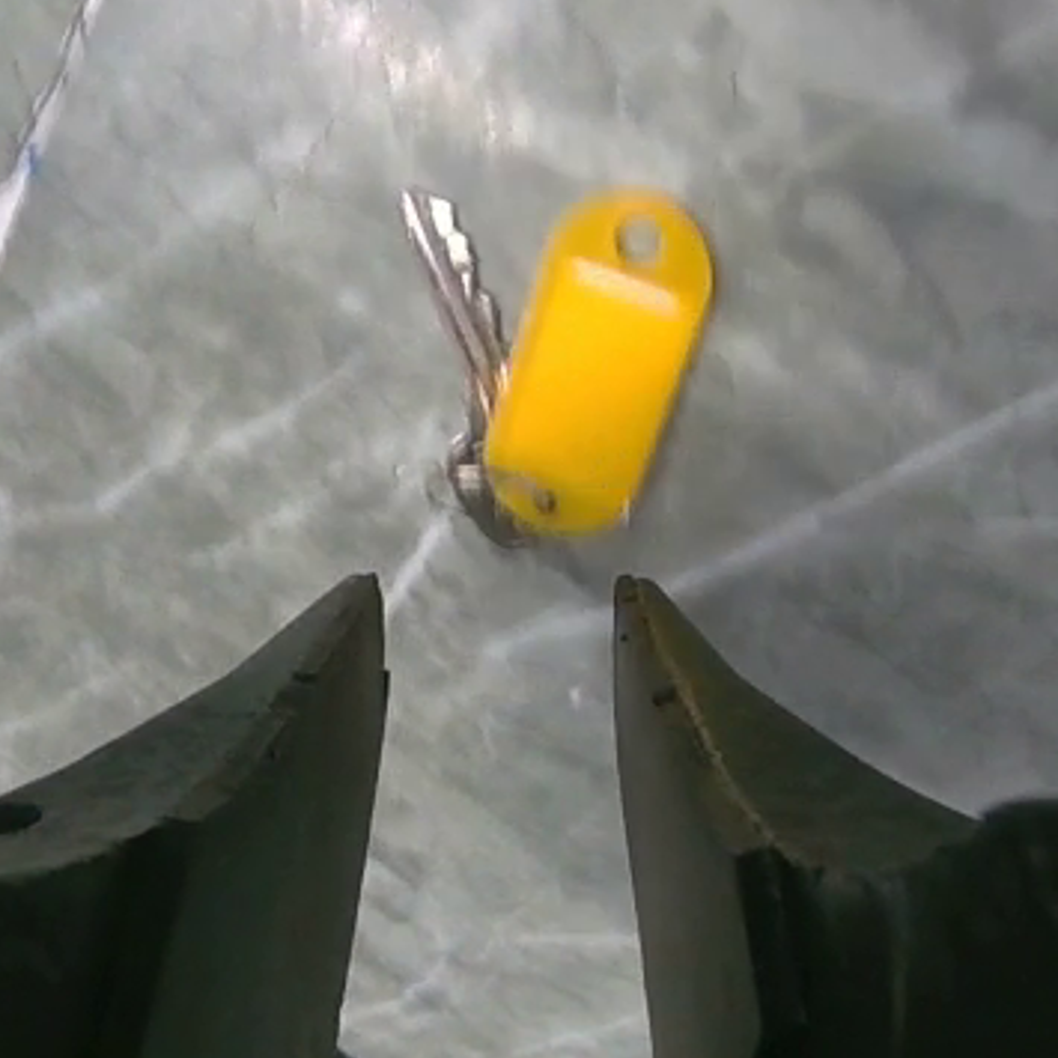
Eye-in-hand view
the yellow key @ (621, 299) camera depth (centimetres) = 14.9
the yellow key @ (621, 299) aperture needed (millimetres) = 21
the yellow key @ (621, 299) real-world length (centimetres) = 4.9
